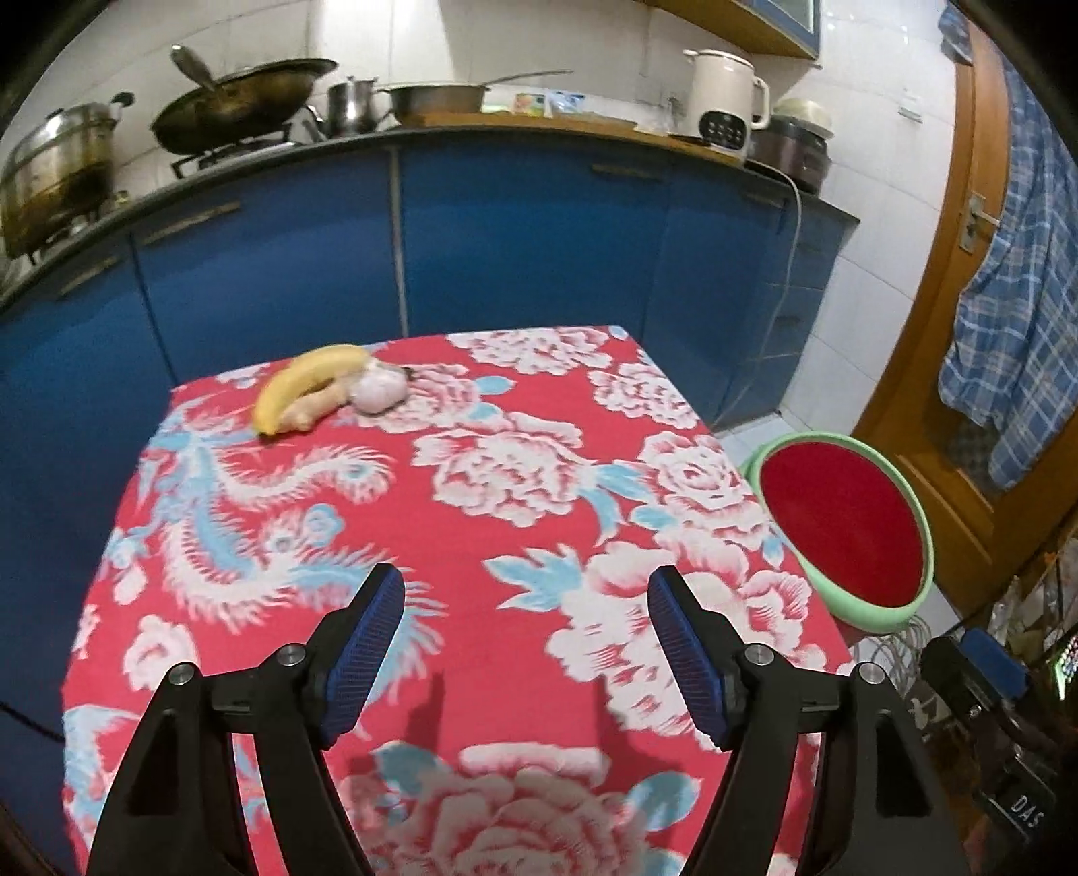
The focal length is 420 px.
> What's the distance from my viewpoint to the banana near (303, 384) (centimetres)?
roughly 34.9 centimetres
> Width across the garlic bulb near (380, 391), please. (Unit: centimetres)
roughly 5.2 centimetres
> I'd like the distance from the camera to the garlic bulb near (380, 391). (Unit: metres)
roughly 0.334 metres
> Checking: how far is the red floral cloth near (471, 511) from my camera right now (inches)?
roughly 11.0 inches
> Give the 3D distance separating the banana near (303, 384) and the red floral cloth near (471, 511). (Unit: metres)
roughly 0.217 metres
